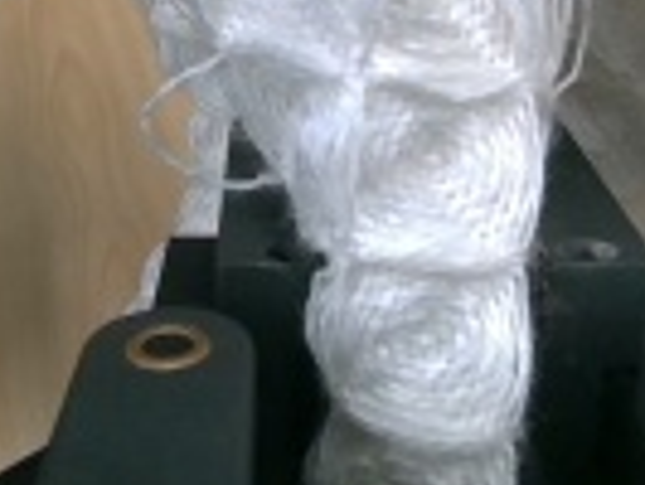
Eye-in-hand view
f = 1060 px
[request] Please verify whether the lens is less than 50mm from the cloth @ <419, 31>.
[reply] No.
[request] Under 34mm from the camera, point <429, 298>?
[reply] No.
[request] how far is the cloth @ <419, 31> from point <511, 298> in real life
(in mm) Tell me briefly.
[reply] From point <511, 298> to the cloth @ <419, 31> it is 21mm.
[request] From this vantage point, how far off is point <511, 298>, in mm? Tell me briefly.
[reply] Point <511, 298> is at a depth of 78mm.
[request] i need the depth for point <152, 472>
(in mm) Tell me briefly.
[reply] Measured from the camera, point <152, 472> is 62mm away.
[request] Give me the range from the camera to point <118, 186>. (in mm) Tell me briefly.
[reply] The picture puts point <118, 186> at a depth of 420mm.
